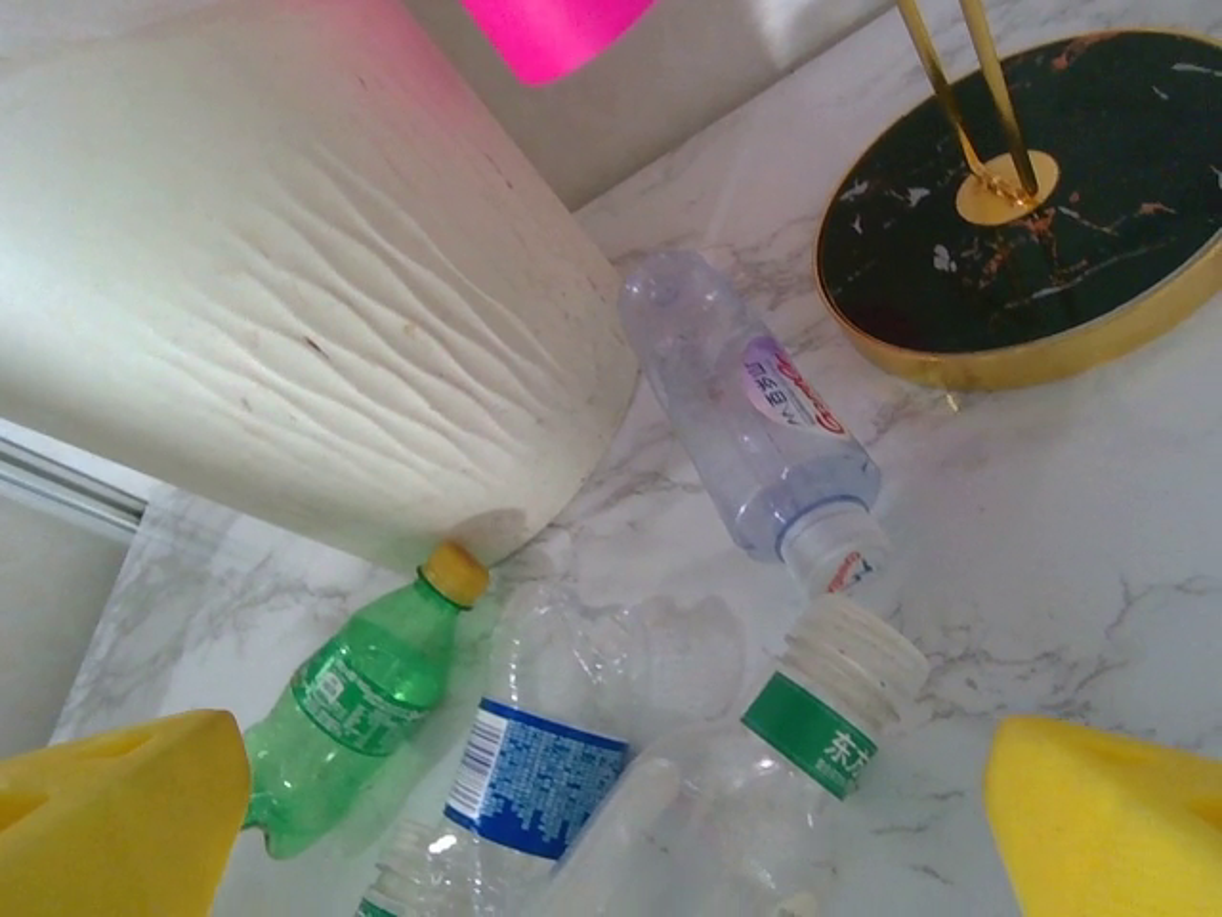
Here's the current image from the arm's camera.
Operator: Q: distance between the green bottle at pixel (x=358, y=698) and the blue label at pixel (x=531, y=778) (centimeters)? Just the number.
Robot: 11.5
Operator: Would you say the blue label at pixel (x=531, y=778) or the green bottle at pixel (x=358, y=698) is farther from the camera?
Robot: green bottle
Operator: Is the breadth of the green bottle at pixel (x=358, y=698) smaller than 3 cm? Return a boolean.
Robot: false
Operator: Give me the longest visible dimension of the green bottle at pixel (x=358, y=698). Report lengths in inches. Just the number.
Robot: 6.0
